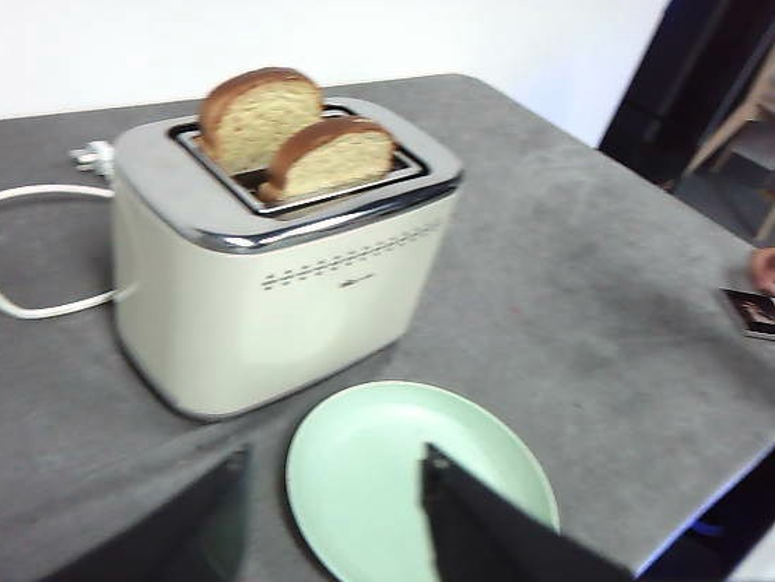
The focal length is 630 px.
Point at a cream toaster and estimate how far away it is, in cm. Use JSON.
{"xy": [248, 297], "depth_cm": 39.8}
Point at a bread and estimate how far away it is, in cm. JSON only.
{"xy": [251, 112], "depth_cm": 43.8}
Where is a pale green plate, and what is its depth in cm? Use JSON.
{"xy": [357, 448], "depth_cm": 49.4}
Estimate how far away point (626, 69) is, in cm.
159.1
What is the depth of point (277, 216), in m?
0.392
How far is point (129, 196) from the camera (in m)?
0.401
